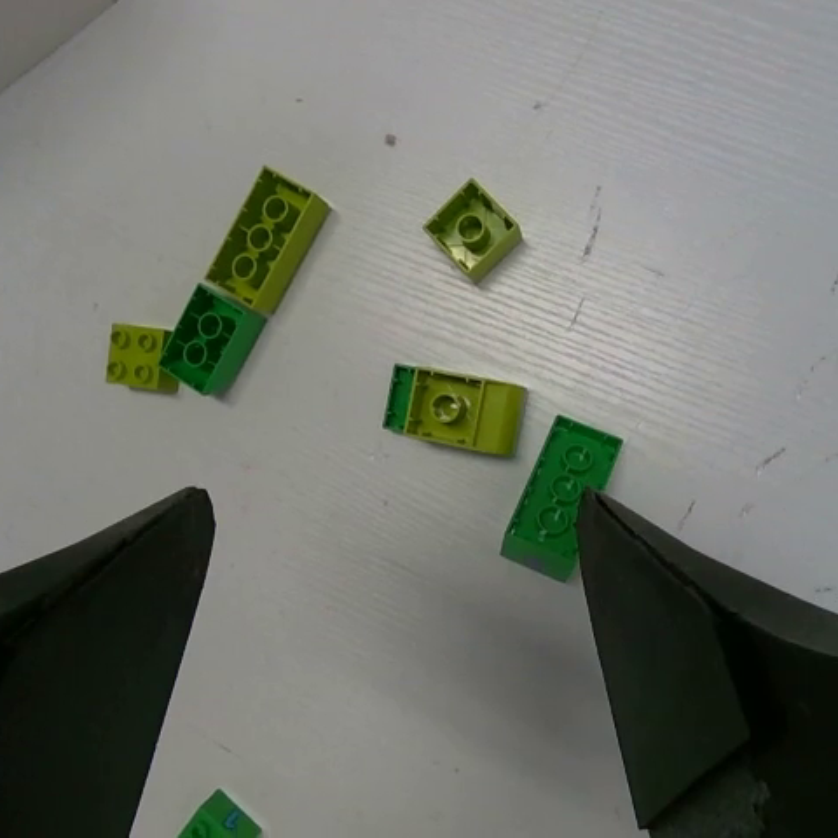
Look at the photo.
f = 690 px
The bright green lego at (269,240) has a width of 3.7 centimeters.
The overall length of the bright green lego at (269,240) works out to 6.2 centimeters.
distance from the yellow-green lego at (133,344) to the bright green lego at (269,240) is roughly 9.1 centimeters
